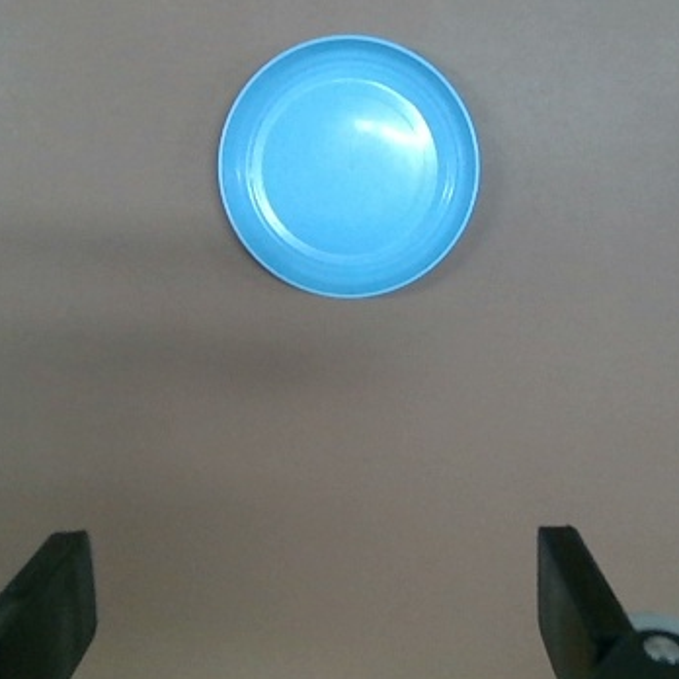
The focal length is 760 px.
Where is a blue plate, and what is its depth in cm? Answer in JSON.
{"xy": [348, 143], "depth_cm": 58.5}
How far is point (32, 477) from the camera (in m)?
0.636
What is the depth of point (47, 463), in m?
0.634
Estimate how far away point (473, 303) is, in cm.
60.4
